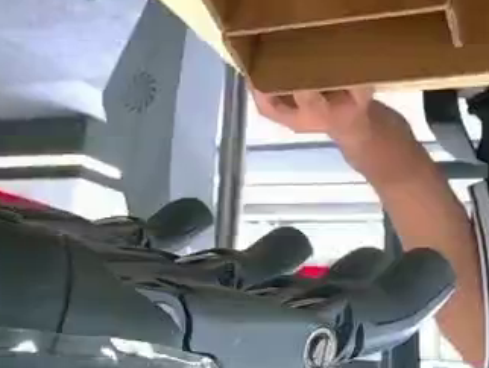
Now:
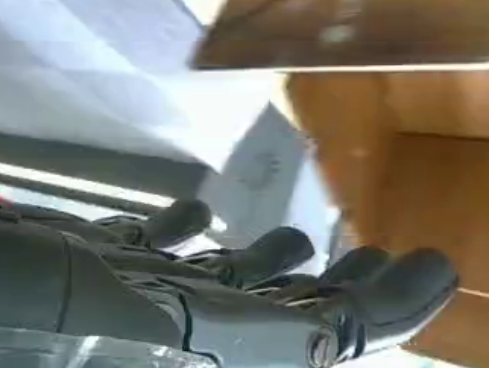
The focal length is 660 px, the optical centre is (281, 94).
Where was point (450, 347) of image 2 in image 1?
[298, 77]
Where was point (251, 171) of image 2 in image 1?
[132, 93]
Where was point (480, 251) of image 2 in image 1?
out of view
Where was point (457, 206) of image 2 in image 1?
out of view
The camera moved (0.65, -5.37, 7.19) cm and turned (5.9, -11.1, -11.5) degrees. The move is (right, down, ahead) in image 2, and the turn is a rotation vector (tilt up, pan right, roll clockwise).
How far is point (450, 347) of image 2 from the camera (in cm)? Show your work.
In image 1: (298, 77)
Lens distortion: small
With the camera's turn undone = (298, 77) rotated by (-5.9, 11.1, 11.5) degrees = (424, 162)
Disparity in y = 162 - 347 = -185 px
Pixels from centre = 162 - 94 = 68 px
Depth = (focal length · move down - pixels from centre · move ahead) / disparity = (660 · (-5.37) - 68 · 7.19) / (-185) = (-3544.2 - 488.92) / (-185) = -4033.12 / (-185) = 21.8 cm
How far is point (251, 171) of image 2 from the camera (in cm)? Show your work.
In image 1: (132, 93)
Lens distortion: small
With the camera's turn undone = (132, 93) rotated by (-5.9, 11.1, 11.5) degrees = (258, 144)
Disparity in y = 144 - 171 = -27 px
Pixels from centre = 144 - 94 = 50 px
Depth = (focal length · move down - pixels from centre · move ahead) / disparity = (660 · (-5.37) - 50 · 7.19) / (-27) = (-3544.2 - 359.5) / (-27) = -3903.7 / (-27) = 144.6 cm
